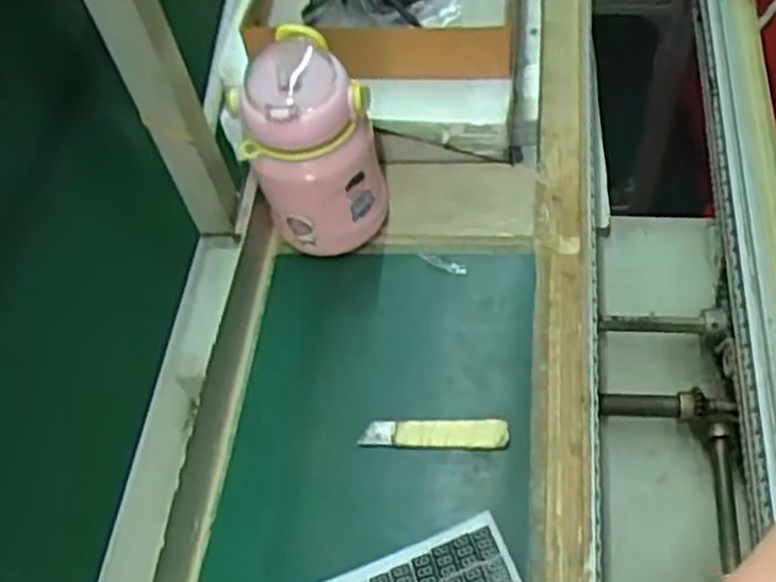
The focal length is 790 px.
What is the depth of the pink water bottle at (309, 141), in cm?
63.4
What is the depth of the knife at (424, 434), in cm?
59.5
